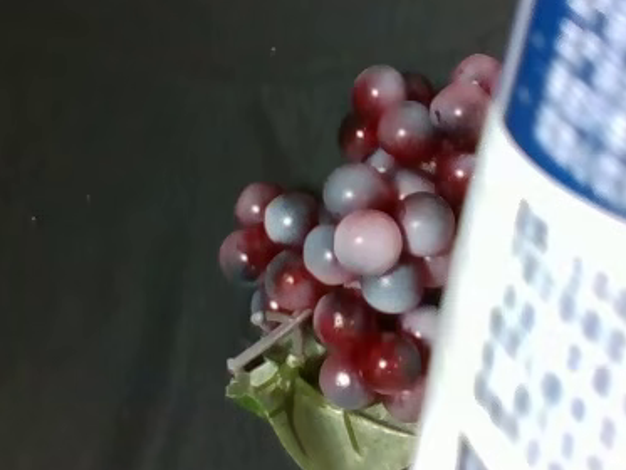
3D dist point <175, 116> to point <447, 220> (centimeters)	13.3
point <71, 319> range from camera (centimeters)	35.4
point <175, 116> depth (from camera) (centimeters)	37.9
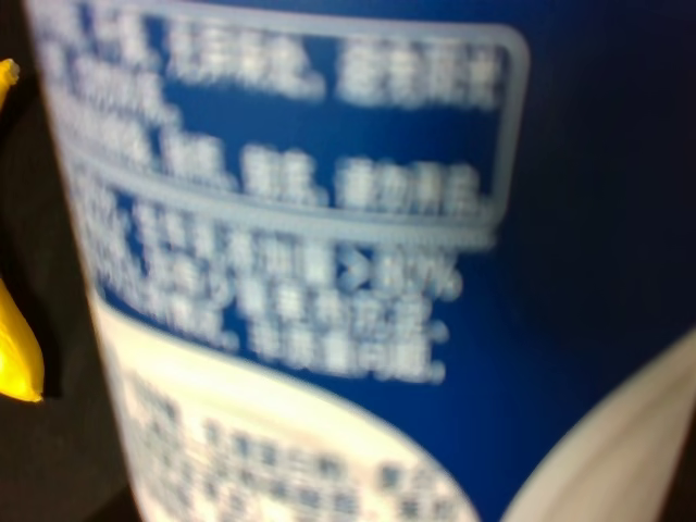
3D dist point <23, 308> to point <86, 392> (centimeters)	5.8
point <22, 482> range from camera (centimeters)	31.6
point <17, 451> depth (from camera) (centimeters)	32.1
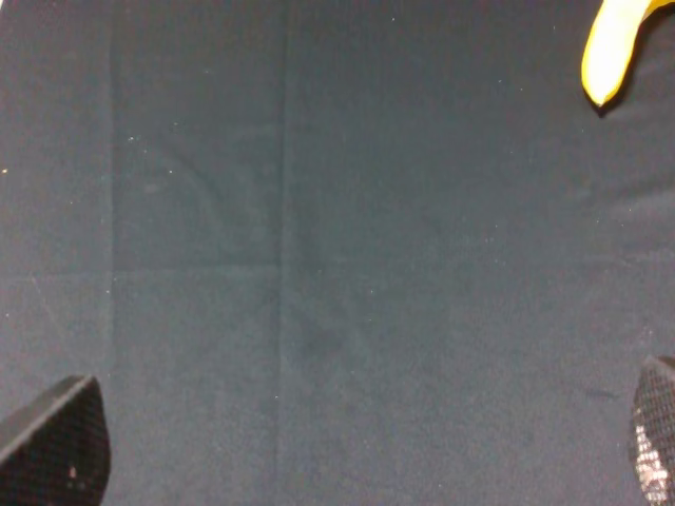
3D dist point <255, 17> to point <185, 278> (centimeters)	24.4
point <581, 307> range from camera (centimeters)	38.4
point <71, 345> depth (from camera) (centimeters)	36.7
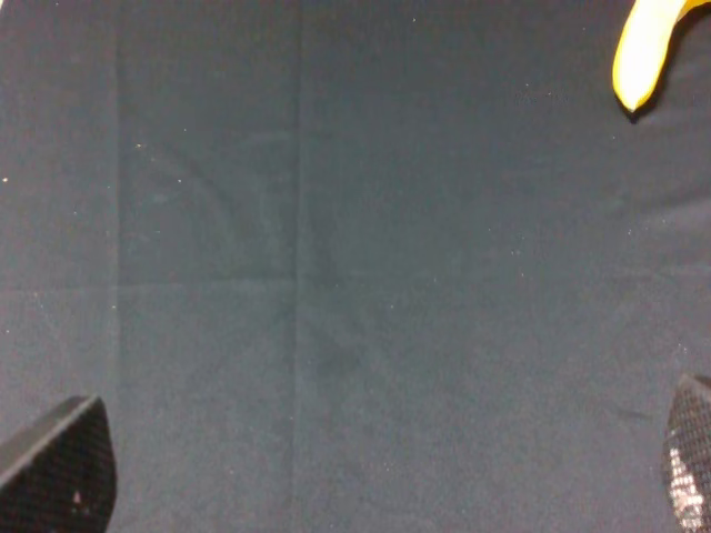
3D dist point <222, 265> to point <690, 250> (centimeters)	28.0
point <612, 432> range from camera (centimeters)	35.1
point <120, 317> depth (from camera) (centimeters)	38.2
